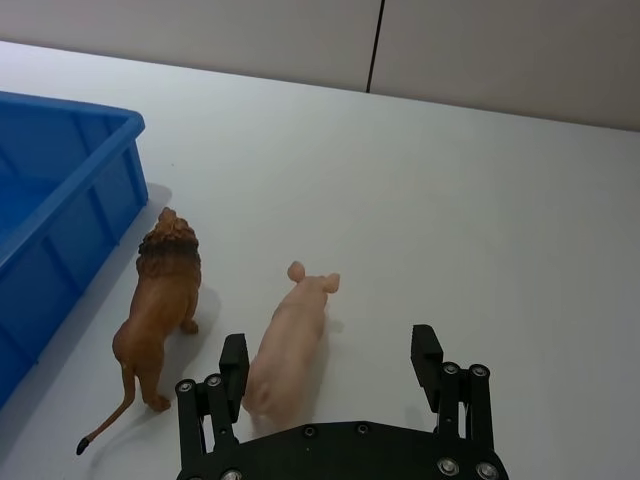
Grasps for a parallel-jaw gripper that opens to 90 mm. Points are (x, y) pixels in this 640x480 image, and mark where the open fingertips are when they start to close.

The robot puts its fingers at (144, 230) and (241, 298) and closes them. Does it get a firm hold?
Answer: Yes

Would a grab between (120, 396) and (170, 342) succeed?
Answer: No

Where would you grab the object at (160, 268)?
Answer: [[113, 326], [197, 340]]

